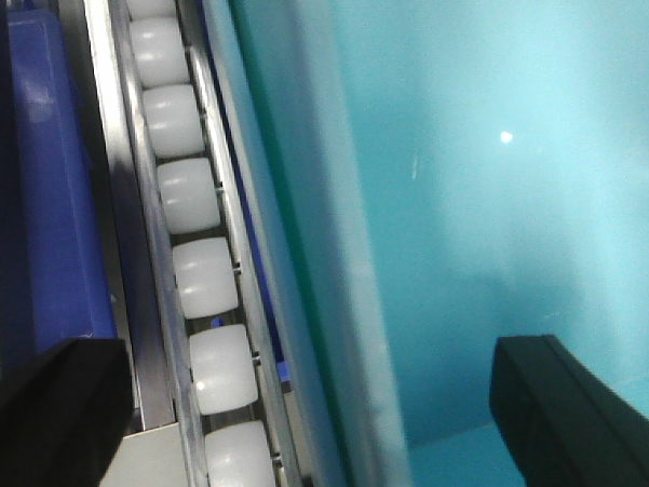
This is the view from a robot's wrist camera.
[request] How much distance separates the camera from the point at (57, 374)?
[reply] The point at (57, 374) sits about 0.10 m away.
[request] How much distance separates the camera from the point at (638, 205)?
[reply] The point at (638, 205) sits about 0.22 m away.
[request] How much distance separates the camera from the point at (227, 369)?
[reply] The point at (227, 369) sits about 0.21 m away.
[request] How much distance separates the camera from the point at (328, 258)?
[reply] The point at (328, 258) sits about 0.09 m away.
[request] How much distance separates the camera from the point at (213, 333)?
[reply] The point at (213, 333) sits about 0.22 m away.
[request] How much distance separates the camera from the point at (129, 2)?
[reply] The point at (129, 2) sits about 0.24 m away.
